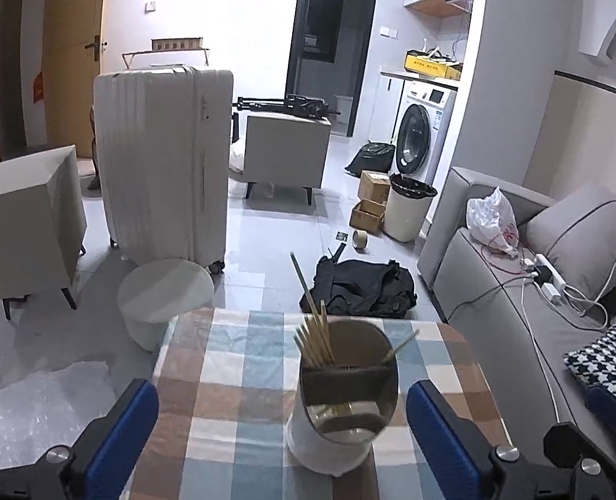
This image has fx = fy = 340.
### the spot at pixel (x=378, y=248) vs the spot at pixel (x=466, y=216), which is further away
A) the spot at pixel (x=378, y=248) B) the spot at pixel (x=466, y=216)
A)

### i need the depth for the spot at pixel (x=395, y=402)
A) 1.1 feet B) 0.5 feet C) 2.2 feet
A)

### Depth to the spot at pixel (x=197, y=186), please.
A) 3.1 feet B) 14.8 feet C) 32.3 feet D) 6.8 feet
A)

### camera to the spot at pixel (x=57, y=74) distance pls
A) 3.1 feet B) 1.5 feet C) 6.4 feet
C)

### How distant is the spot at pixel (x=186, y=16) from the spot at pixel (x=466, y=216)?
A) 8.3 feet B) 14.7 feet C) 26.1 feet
A)

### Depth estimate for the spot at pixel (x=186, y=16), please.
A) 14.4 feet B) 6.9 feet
B)

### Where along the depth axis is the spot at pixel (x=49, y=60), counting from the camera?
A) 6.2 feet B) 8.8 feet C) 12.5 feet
A)

